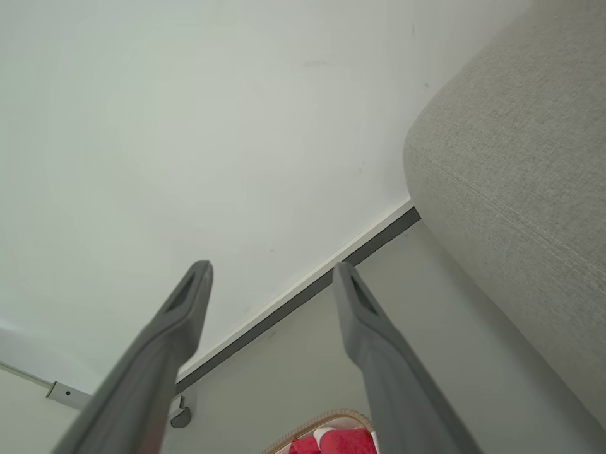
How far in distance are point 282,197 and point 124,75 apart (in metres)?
0.380

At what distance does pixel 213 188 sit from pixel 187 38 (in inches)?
10.94

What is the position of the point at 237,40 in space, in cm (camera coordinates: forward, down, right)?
(55.2, -32.6, -11.6)

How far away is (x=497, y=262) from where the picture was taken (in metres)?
0.276

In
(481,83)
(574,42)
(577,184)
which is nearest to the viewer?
(577,184)

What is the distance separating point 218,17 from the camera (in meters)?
0.531

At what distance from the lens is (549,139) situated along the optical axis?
9.68 inches

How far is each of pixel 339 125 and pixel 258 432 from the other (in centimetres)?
72.0

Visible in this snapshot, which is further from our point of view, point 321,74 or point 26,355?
point 26,355

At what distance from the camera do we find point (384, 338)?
0.079m

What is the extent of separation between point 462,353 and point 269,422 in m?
0.460

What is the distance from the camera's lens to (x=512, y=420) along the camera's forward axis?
42.1 centimetres

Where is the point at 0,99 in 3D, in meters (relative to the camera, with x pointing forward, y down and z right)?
(0.530, -0.243, -0.563)

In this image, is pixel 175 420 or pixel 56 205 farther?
pixel 175 420

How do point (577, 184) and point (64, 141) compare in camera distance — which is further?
point (64, 141)

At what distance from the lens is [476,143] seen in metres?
0.308

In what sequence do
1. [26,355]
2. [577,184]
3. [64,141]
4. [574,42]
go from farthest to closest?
[26,355], [64,141], [574,42], [577,184]

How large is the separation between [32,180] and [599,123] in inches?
34.14

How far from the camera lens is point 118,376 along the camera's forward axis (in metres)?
0.062

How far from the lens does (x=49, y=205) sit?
641 mm

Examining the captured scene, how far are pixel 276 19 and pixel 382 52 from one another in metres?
0.200

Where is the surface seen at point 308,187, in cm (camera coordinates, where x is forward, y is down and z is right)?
(70.8, -8.8, 1.0)

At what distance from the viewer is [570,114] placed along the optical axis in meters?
0.239
